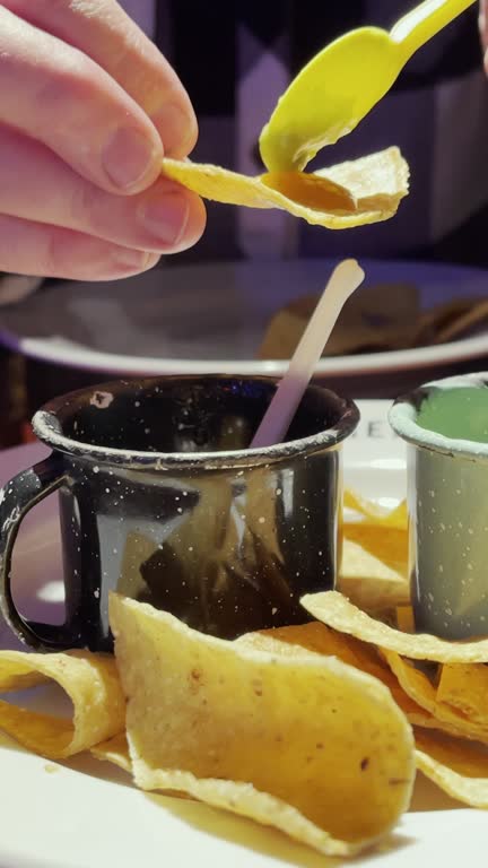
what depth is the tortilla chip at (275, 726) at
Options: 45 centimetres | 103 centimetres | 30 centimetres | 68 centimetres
30 centimetres
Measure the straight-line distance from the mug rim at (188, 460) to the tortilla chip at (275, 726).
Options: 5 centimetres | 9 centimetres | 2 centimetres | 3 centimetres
5 centimetres
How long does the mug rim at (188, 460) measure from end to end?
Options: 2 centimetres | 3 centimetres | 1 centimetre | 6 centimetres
6 centimetres
